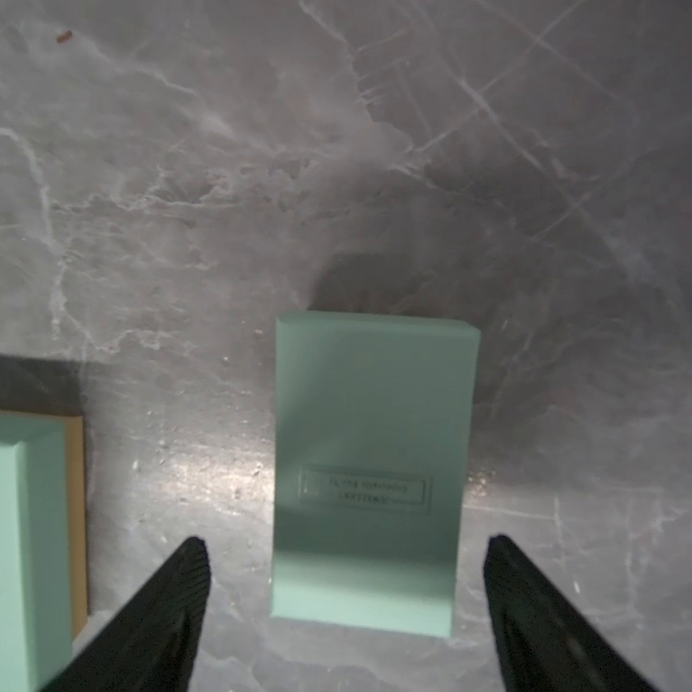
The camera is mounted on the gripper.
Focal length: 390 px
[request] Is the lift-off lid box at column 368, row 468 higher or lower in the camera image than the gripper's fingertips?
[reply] higher
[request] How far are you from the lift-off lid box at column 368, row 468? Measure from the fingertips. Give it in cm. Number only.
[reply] 2
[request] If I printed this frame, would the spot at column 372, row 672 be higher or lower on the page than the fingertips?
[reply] lower
